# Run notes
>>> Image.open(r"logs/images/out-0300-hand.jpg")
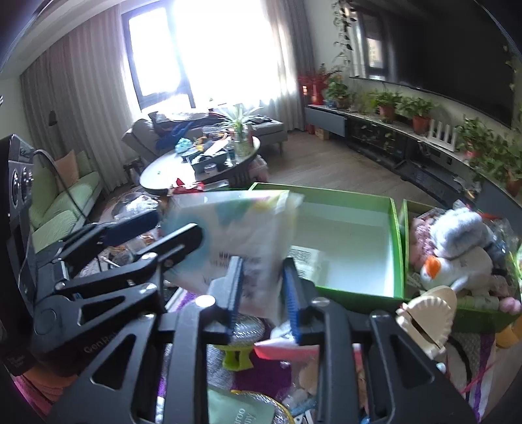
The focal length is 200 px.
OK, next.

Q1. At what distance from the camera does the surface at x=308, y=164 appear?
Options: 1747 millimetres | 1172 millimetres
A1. 1747 millimetres

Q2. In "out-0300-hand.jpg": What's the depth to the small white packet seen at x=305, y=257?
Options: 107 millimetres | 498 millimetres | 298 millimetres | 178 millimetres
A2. 298 millimetres

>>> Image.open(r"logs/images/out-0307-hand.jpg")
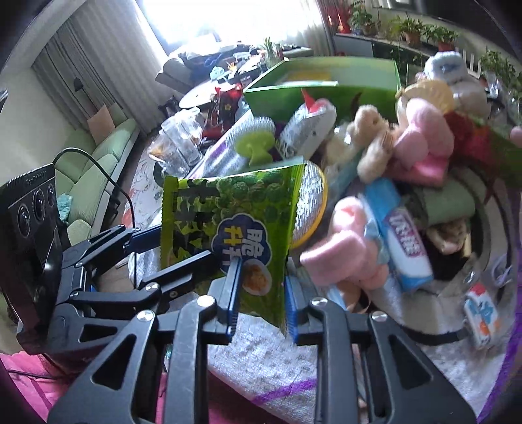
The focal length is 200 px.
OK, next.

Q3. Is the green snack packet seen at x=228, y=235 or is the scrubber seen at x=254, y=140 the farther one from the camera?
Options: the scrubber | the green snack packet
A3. the scrubber

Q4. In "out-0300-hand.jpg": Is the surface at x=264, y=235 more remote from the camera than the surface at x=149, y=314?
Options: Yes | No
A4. Yes

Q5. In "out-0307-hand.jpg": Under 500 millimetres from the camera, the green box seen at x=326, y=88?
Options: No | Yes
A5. Yes

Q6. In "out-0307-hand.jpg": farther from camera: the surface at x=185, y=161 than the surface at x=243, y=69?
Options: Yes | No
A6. No

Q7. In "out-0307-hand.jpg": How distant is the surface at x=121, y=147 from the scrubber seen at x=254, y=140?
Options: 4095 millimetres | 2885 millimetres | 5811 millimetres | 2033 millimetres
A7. 2033 millimetres

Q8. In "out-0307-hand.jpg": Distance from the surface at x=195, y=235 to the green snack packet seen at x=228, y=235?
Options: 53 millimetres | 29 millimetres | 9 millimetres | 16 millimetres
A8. 29 millimetres

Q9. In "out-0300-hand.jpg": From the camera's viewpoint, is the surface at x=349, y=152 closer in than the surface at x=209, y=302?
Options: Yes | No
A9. No

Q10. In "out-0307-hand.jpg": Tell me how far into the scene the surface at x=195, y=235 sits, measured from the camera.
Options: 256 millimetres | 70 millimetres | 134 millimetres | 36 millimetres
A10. 134 millimetres

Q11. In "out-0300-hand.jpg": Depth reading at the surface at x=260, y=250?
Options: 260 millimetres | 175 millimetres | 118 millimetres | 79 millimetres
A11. 118 millimetres

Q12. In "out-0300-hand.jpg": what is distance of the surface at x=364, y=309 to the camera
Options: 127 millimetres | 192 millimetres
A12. 192 millimetres

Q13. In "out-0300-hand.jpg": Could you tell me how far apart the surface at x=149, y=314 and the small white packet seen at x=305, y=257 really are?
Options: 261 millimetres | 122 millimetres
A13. 261 millimetres

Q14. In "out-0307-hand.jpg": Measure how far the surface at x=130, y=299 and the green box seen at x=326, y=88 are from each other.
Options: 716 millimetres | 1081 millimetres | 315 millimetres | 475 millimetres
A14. 315 millimetres

